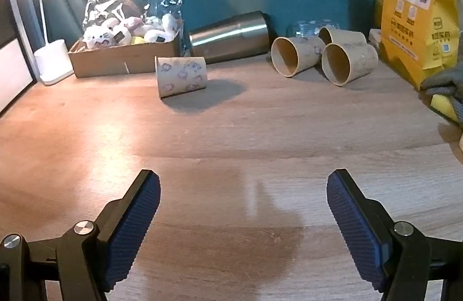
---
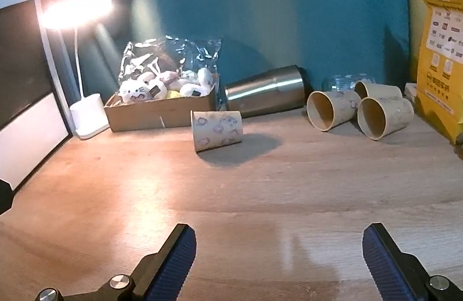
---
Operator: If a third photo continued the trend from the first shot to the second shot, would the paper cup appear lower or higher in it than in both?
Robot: lower
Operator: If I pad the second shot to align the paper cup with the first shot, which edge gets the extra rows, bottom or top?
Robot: bottom
